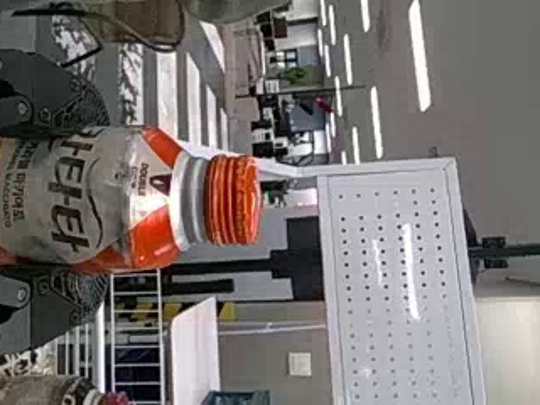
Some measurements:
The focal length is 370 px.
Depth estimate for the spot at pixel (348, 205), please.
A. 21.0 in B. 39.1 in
A. 21.0 in
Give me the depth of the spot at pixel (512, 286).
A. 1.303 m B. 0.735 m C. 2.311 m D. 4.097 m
C. 2.311 m
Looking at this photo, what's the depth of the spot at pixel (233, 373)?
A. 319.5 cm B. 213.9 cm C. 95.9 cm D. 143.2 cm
B. 213.9 cm
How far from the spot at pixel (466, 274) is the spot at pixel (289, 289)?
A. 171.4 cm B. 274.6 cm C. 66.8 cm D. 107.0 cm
A. 171.4 cm
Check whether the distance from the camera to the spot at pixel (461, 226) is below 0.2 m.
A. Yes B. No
B. No
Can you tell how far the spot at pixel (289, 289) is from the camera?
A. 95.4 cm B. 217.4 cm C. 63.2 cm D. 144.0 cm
B. 217.4 cm
